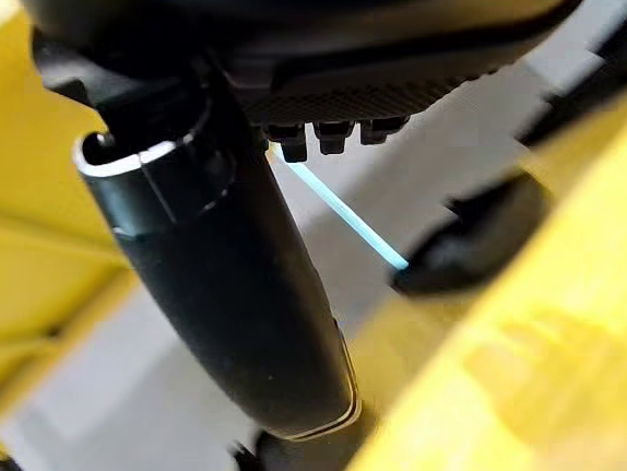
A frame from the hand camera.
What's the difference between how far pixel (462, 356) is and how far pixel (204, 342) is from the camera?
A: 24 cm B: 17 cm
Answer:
B
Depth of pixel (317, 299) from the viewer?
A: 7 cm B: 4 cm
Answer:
A
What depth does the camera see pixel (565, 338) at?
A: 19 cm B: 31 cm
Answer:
A
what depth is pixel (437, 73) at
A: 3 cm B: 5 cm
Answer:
B
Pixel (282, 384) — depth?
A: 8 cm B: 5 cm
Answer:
A
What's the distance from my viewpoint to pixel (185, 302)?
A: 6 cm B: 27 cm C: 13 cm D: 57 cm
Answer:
A
